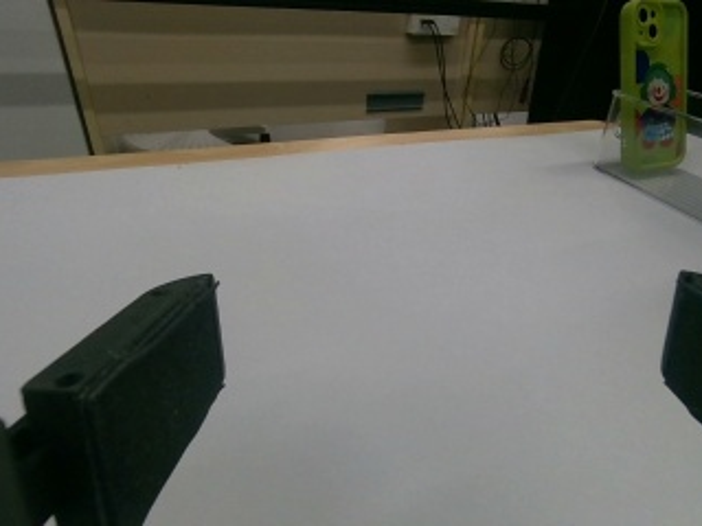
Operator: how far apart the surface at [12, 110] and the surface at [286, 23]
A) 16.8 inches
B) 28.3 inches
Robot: B)
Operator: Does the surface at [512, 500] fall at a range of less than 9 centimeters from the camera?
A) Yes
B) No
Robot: B)
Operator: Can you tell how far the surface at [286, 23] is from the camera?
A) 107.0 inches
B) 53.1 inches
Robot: B)
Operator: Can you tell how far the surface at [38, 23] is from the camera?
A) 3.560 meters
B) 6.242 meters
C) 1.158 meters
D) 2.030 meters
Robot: C)
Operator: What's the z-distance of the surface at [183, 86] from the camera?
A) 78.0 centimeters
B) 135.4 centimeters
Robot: B)
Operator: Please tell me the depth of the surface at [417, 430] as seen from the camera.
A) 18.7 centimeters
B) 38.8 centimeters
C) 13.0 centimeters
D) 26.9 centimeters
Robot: A)
